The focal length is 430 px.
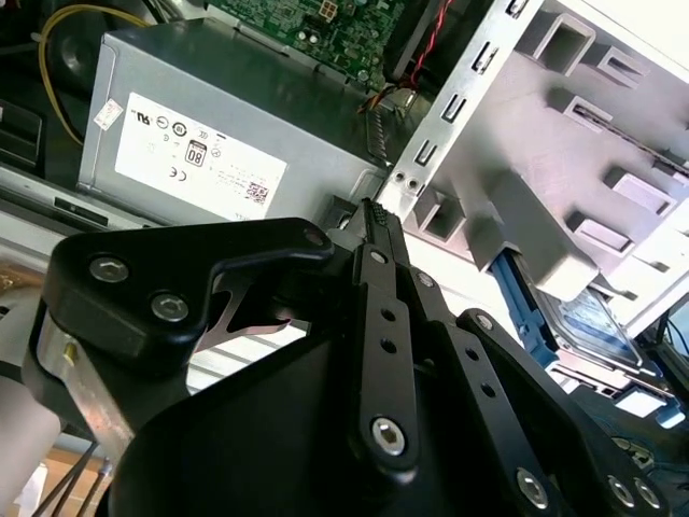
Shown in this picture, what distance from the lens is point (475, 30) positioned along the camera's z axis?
163 mm

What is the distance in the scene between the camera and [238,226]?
4.20 inches

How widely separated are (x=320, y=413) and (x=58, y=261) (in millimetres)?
53

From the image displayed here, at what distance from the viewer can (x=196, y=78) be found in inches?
7.44

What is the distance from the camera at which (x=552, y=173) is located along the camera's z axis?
1.180 feet

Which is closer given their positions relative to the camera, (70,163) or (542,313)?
(70,163)

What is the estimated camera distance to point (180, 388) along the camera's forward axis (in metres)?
0.076

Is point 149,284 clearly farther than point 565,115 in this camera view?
No

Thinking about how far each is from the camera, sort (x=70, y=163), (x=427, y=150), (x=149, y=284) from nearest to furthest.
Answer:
(x=149, y=284)
(x=427, y=150)
(x=70, y=163)

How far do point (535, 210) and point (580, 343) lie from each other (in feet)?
0.312

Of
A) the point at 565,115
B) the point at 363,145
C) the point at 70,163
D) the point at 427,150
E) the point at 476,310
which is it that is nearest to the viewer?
the point at 476,310

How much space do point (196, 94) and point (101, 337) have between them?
14.9 centimetres

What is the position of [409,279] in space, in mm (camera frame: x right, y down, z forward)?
(19, 7, 126)

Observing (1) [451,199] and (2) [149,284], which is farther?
(1) [451,199]

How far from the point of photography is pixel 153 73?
188mm

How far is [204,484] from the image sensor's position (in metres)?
0.055

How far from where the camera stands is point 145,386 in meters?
0.073

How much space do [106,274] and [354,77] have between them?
281mm

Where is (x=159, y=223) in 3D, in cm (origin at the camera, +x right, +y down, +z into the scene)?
(-9.7, -1.7, 22.5)

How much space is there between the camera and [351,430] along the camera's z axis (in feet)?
0.211

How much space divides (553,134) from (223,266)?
13.13 inches

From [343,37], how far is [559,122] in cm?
18.2

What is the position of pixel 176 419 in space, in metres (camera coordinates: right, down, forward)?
(-0.024, 0.024, 0.062)
